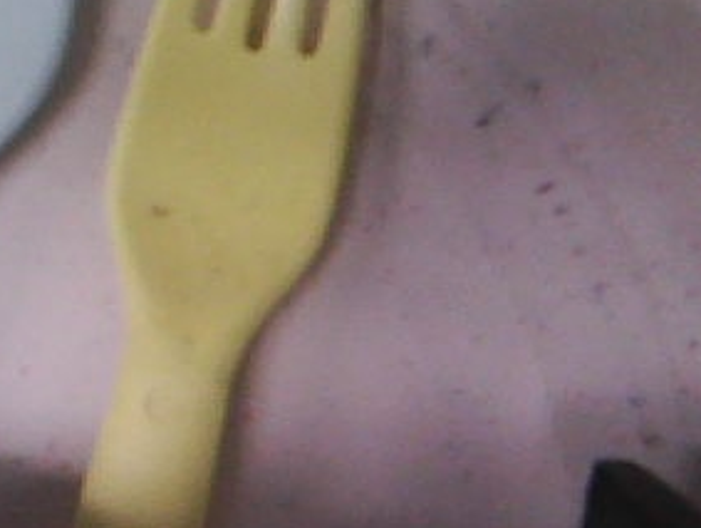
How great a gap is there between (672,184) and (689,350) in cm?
1.8

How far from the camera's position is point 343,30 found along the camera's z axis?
13.0 centimetres

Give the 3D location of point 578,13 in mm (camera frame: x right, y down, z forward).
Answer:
(25, -27, 135)

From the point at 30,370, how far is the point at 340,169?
4.0 cm

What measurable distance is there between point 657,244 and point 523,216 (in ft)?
0.048

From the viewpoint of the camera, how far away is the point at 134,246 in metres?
0.124

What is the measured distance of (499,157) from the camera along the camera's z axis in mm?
138

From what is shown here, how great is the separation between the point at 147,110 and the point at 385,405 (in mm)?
41

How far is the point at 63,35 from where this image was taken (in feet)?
0.440

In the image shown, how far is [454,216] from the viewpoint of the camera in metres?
0.137

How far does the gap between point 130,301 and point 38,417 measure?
1.7cm

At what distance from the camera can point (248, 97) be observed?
12.8 cm

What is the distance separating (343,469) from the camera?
0.131 m

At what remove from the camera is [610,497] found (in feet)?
0.364

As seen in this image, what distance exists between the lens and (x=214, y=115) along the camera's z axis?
0.127 metres

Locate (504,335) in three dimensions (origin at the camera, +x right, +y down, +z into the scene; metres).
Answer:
(0.017, 0.008, 0.136)

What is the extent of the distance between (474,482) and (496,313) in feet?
0.061

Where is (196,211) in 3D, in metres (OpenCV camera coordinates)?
(-0.016, -0.005, 0.125)
